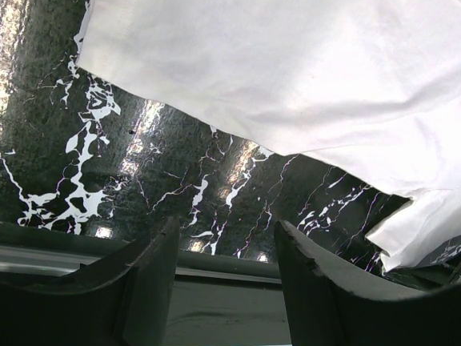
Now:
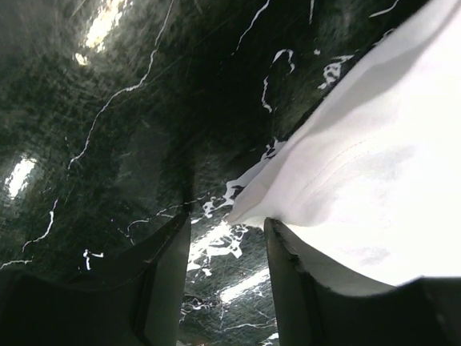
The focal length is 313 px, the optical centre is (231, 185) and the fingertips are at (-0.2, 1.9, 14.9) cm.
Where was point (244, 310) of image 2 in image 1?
[155, 176]
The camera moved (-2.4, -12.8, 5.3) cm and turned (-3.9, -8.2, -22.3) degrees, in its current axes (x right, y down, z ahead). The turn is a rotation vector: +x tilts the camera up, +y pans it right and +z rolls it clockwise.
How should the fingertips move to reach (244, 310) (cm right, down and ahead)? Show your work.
Match in image 1: (155, 176)
Lens distortion: small
With the camera's turn undone = (155, 176) rotated by (3.9, 8.2, 22.3) degrees = (213, 136)
Disparity in y = 136 − 310 = -174 px
Pixels from centre = 136 − 185 = -49 px
Depth = (focal length × move down − pixels from centre × move ahead) ÷ disparity = (313 × (-12.8) − (-49) × 5.3) ÷ (-174) = (-4006.4 − (-259.7)) ÷ (-174) = -3746.7 ÷ (-174) = 21.5 cm
Right of the camera = (x − centre x) × depth ÷ focal length = (244 − 231) × 21.5 ÷ 313 = 0.9 cm
Down from the camera = (y − centre y) × depth ÷ focal length = (310 − 185) × 21.5 ÷ 313 = 8.6 cm
Offset = (right, down, depth) − fingertips = (0.9, 8.6, 21.5) − (-0.2, 1.9, 14.9) = (1.1, 6.7, 6.6) cm
Is that point where the fingertips would close? no
